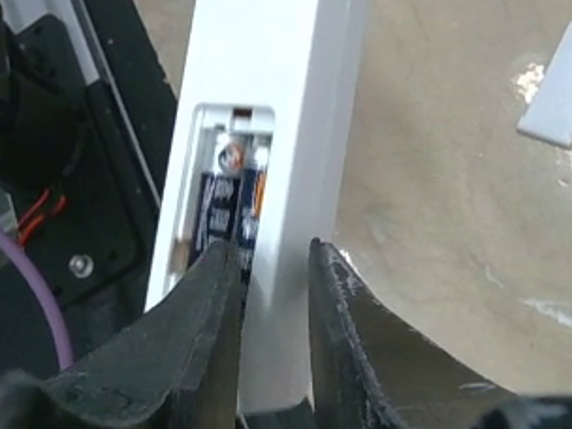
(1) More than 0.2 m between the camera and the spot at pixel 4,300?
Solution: yes
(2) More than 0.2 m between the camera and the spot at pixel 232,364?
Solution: no
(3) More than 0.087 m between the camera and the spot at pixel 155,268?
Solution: yes
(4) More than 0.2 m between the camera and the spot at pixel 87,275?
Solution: yes
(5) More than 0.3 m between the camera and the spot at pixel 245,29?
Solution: no
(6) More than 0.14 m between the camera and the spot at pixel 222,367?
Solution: no
